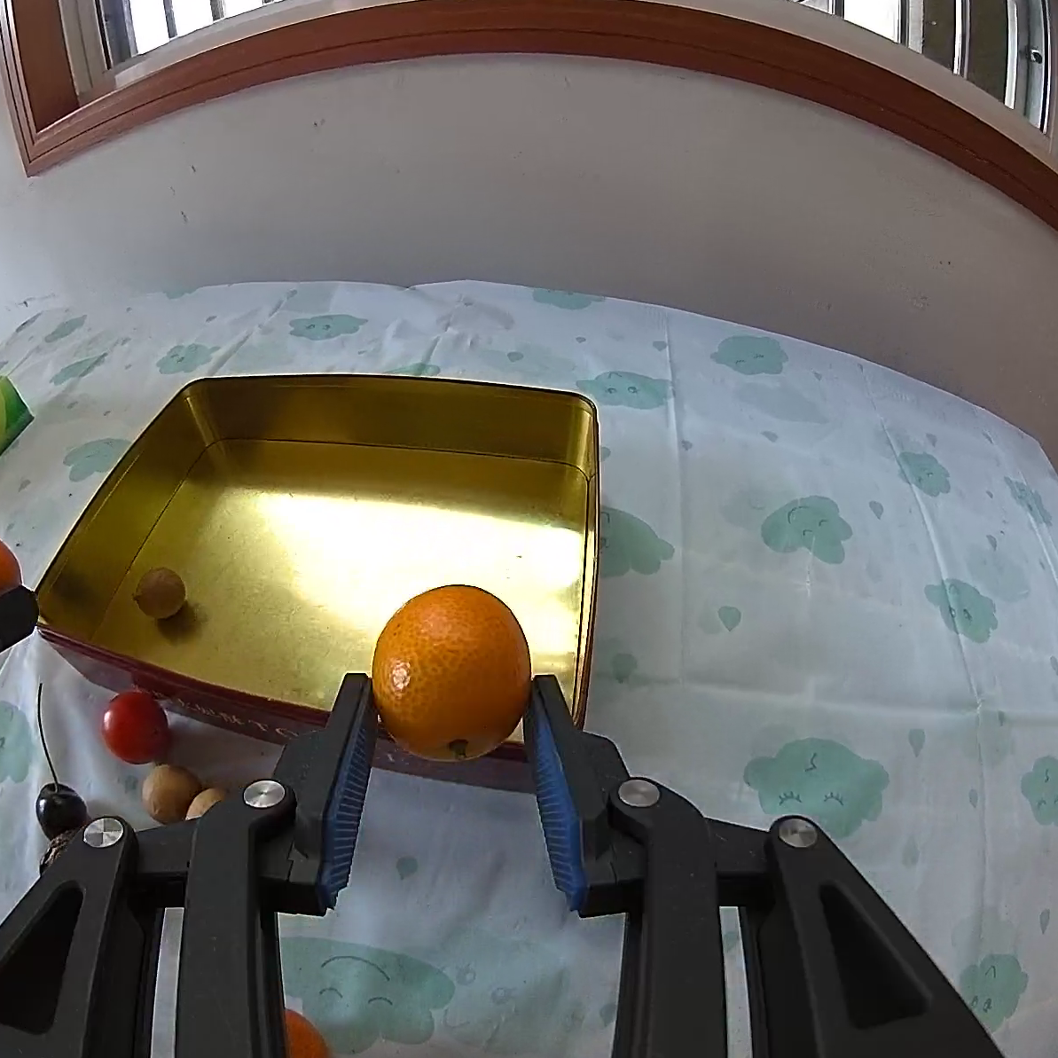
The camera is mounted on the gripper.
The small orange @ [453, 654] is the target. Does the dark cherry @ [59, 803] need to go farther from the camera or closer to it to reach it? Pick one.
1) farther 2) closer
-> 2
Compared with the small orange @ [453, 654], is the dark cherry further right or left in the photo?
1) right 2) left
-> 2
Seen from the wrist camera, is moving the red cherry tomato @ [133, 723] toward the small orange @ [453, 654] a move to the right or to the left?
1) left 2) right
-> 2
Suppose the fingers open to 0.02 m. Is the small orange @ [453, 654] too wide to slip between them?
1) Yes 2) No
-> 1
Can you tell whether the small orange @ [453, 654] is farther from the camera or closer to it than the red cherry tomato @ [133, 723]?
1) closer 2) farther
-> 1
